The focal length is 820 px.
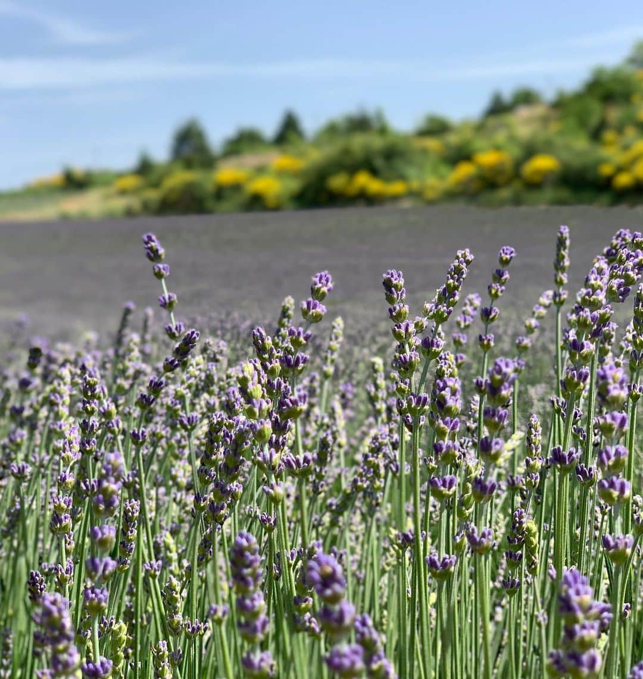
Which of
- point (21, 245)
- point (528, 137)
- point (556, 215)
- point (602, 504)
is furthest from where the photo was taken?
point (528, 137)

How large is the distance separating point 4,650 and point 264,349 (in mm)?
1424

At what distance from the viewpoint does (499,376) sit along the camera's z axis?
1.04 metres

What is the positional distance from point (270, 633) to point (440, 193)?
1379 cm

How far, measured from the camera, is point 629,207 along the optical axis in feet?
11.0

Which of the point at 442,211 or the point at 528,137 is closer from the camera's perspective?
the point at 442,211

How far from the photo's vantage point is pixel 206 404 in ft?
7.22

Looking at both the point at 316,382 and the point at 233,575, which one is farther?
the point at 316,382

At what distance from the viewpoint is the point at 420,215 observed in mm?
4902

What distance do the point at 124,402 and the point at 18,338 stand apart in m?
2.67

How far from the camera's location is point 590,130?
1730 centimetres

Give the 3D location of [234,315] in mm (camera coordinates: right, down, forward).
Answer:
(-326, -89, 3086)

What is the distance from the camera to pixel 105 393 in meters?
1.74

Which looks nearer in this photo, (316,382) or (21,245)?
(316,382)

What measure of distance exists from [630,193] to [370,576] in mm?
11467

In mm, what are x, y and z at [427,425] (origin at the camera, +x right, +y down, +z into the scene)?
(297, 241, 2305)

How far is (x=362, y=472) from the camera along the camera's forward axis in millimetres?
1946

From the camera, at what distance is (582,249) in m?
3.00

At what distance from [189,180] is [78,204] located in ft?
16.3

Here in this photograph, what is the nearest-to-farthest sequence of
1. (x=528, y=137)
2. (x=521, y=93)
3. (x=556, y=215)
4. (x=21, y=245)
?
(x=556, y=215) → (x=21, y=245) → (x=528, y=137) → (x=521, y=93)

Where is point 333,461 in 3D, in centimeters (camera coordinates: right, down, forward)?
(4, 38, 260)

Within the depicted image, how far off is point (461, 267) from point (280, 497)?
0.57 m

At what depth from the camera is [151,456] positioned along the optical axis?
5.81 feet
